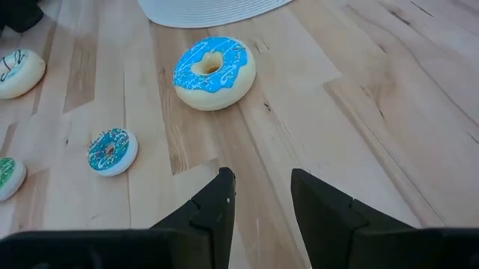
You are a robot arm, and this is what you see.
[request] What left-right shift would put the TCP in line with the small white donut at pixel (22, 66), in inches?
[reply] Left by 12 inches.
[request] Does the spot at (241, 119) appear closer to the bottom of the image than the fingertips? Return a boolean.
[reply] False.
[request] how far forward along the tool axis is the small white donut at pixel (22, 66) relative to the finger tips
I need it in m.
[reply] 0.26 metres.
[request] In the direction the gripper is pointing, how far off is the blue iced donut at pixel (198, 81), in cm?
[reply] 13 centimetres.
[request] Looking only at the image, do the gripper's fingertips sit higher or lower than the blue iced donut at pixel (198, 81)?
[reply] The gripper's fingertips are lower in the image.
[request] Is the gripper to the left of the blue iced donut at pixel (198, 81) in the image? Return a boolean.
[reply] False
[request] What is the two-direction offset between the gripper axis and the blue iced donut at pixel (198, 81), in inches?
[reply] Left by 2 inches and up by 1 inch.
